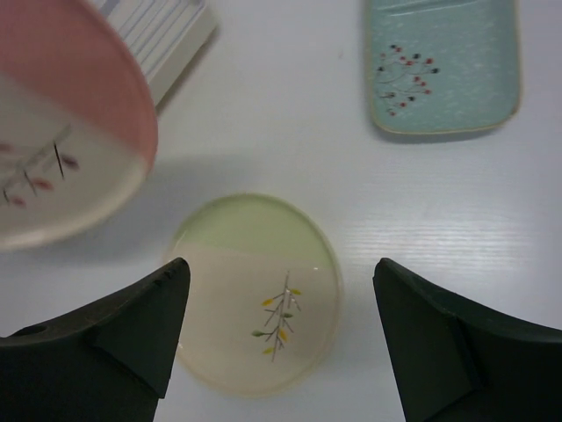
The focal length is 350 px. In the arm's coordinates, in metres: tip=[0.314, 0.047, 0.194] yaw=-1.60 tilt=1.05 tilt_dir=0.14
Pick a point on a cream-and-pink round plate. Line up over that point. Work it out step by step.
Cream-and-pink round plate: at (92, 109)
Spot straight below the gripper: (341, 272)
Offset right in the image: about -0.101 m
Offset up in the image: about 0.084 m
Image right, in the arm's axes = (cos(yaw), sin(yaw)) = (cos(-1.60), sin(-1.60)) = (-0.029, -1.000)
Image up, in the arm's axes = (-sin(yaw), cos(yaw)) = (1.000, -0.029)
Move = offset right * image right + offset up * image up = -0.101 * (-0.029, -1.000) + 0.084 * (1.000, -0.029) = (0.087, 0.099) m
Target = tip + move = (0.314, 0.047) + (0.087, 0.099) = (0.401, 0.146) m
Length of the move = sqrt(0.087^2 + 0.099^2) = 0.132 m
Lined up before moving (within 0.02 m)? 0.132 >= 0.02, so no
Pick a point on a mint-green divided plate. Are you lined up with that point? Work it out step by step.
Mint-green divided plate: at (443, 72)
Spot straight below the gripper: (341, 272)
Offset right in the image: about 0.110 m
Offset up in the image: about 0.192 m
Image right, in the arm's axes = (cos(yaw), sin(yaw)) = (cos(-1.60), sin(-1.60)) = (-0.029, -1.000)
Image up, in the arm's axes = (-sin(yaw), cos(yaw)) = (1.000, -0.029)
Move = offset right * image right + offset up * image up = 0.110 * (-0.029, -1.000) + 0.192 * (1.000, -0.029) = (0.189, -0.116) m
Target = tip + move = (0.314, 0.047) + (0.189, -0.116) = (0.503, -0.069) m
Length of the move = sqrt(0.189^2 + (-0.116)^2) = 0.222 m
Lined up (within 0.02 m)? 0.222 >= 0.02, so no
